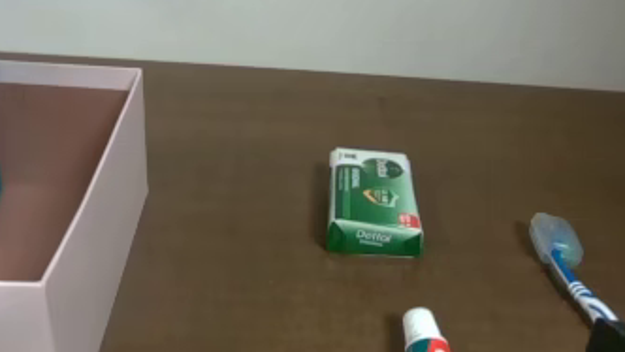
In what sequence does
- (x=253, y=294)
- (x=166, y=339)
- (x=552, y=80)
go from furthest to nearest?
(x=552, y=80) > (x=253, y=294) > (x=166, y=339)

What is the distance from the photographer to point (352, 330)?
13.07 inches

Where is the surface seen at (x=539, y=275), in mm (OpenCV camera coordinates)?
(137, 60, 388)

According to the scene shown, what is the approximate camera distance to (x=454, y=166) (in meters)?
0.490

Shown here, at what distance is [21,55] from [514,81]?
50.9 cm

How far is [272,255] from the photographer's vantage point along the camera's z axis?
0.377m

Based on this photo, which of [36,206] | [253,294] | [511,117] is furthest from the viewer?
[511,117]

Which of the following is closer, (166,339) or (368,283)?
(166,339)

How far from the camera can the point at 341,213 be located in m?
0.378

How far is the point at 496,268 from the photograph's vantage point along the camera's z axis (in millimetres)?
389

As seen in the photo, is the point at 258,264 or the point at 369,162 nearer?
the point at 258,264

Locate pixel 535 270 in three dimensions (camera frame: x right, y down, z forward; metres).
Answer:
(0.136, 0.057, 0.391)

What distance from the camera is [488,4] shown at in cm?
60.3

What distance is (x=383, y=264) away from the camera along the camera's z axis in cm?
38.0

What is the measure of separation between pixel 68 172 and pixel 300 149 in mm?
178

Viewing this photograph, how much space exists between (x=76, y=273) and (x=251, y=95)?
0.340 m

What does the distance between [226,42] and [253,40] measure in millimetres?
27

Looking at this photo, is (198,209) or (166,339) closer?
(166,339)

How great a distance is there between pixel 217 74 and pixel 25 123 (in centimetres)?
24.3

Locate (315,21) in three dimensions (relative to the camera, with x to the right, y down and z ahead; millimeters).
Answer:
(2, -154, 601)

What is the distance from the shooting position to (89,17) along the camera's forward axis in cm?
58.4

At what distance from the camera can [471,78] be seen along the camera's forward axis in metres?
0.643

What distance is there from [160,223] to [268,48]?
27.9cm
